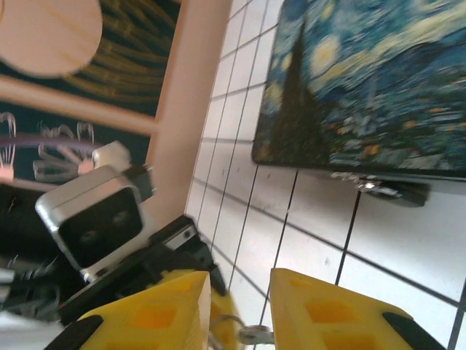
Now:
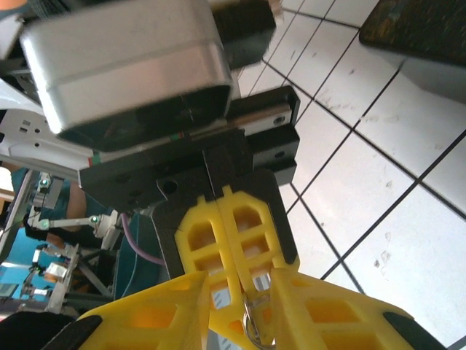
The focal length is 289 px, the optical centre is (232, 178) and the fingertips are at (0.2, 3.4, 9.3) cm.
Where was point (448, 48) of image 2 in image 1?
[301, 159]
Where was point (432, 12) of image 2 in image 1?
[285, 137]
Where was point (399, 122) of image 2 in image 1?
[313, 207]
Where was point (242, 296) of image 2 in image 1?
out of view
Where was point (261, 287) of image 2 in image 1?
out of view
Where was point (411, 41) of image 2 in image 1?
[281, 158]
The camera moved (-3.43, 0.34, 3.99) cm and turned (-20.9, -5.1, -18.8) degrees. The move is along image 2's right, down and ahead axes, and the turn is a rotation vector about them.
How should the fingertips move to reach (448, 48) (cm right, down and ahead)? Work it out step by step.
Same point in image 1: (301, 159)
Lens distortion: small
Corrected for the turn = (301, 159) rotated by (20.9, 5.1, 18.8) degrees = (357, 77)
Shift in x = 357 - 448 = -91 px
Pixels from centre = 357 - 232 = 125 px
Depth = (focal length · move right - pixels from centre · move ahead) / shift = (289 · (-3.43) - 125 · 3.99) / (-91) = (-991.27 - 498.75) / (-91) = -1490.02 / (-91) = 16.4 cm
Right of the camera = (x - centre x) · depth / focal length = (448 - 232) · 16.4 / 289 = 12.3 cm
Down from the camera = (y - centre y) · depth / focal length = (48 - 178) · 16.4 / 289 = -7.4 cm
Offset = (right, down, depth) - fingertips = (12.3, -7.4, 16.4) - (0.2, 3.4, 9.3) = (12.1, -10.8, 7.1) cm
Between the fingers? no
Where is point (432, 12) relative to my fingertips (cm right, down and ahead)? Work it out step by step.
Same point in image 1: (285, 137)
Lens distortion: small
Corrected for the turn = (285, 137) rotated by (20.9, 5.1, 18.8) degrees = (351, 46)
Shift in x = 351 - 432 = -81 px
Pixels from centre = 351 - 232 = 119 px
Depth = (focal length · move right - pixels from centre · move ahead) / shift = (289 · (-3.43) - 119 · 3.99) / (-81) = (-991.27 - 474.81) / (-81) = -1466.08 / (-81) = 18.1 cm
Right of the camera ≈ 12.7 cm
Down from the camera ≈ -10.5 cm
Offset = (right, down, depth) - fingertips = (12.7, -10.5, 18.1) - (0.2, 3.4, 9.3) = (12.5, -13.9, 8.8) cm
Between the fingers? no
